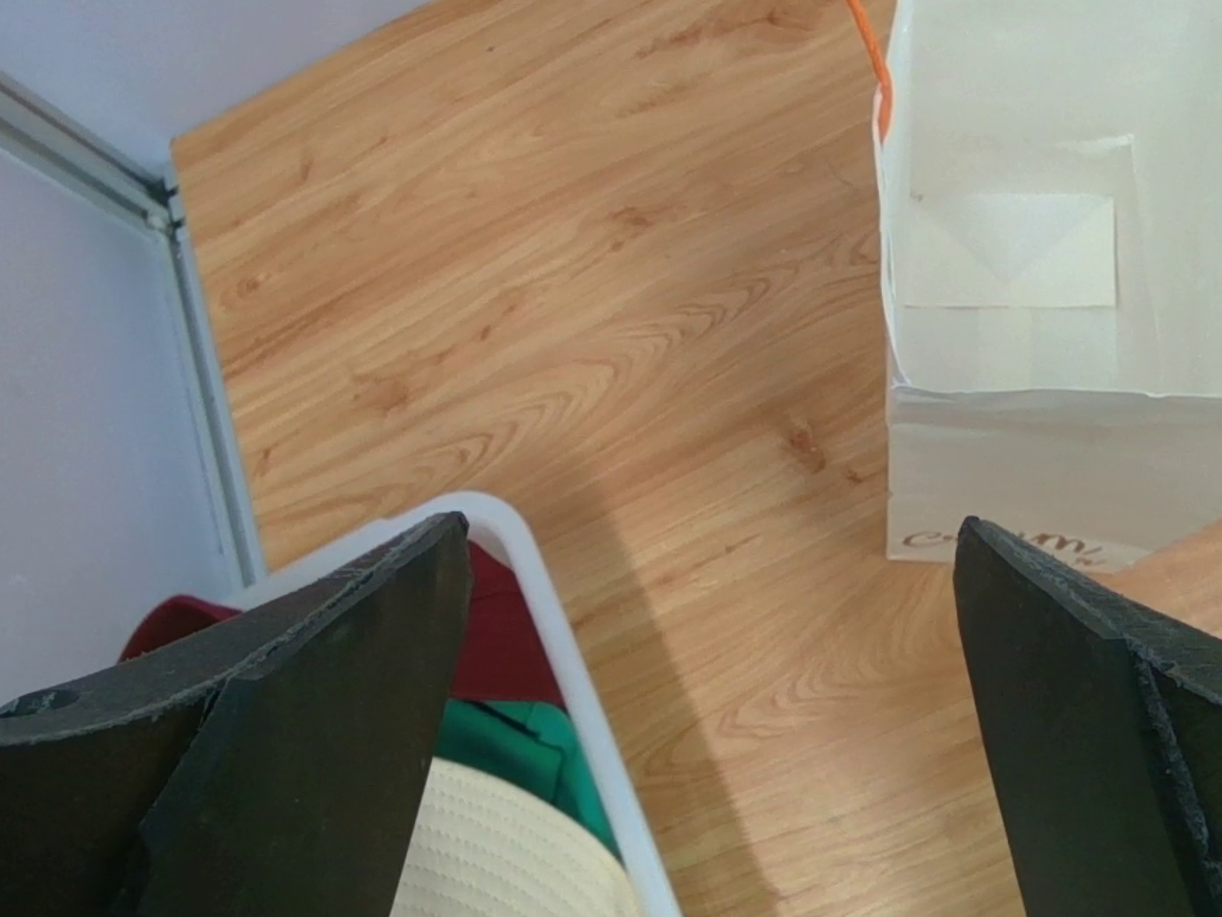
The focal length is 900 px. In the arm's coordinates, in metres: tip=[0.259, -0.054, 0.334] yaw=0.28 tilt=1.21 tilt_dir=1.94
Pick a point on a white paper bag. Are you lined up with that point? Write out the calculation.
White paper bag: at (1142, 366)
Going straight down, the gripper lands at: (861, 676)
Error right in the picture ≈ 0.151 m
Error up in the picture ≈ 0.152 m
Picture right, in the arm's axes = (cos(yaw), sin(yaw)) = (cos(0.28), sin(0.28)) = (0.961, 0.276)
Picture up, in the arm's axes = (-sin(yaw), cos(yaw)) = (-0.276, 0.961)
Move = error right × picture right + error up × picture up = 0.151 × (0.961, 0.276) + 0.152 × (-0.276, 0.961) = (0.103, 0.188) m
Target = tip + move = (0.259, -0.054) + (0.103, 0.188) = (0.362, 0.134) m
Distance to move = √(0.103² + 0.188²) = 0.214 m
Lined up (within 0.02 m)? 0.214 ≥ 0.02, so no
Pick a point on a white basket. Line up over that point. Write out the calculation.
White basket: at (500, 532)
Going straight down, the gripper lands at: (861, 676)
Error right in the picture ≈ -0.147 m
Error up in the picture ≈ 0.055 m
Picture right, in the arm's axes = (cos(yaw), sin(yaw)) = (cos(0.28), sin(0.28)) = (0.961, 0.276)
Picture up, in the arm's axes = (-sin(yaw), cos(yaw)) = (-0.276, 0.961)
Move = error right × picture right + error up × picture up = -0.147 × (0.961, 0.276) + 0.055 × (-0.276, 0.961) = (-0.156, 0.012) m
Target = tip + move = (0.259, -0.054) + (-0.156, 0.012) = (0.103, -0.042) m
Distance to move = √((-0.156)² + 0.012²) = 0.156 m
Lined up before moving (within 0.02 m)? 0.156 ≥ 0.02, so no
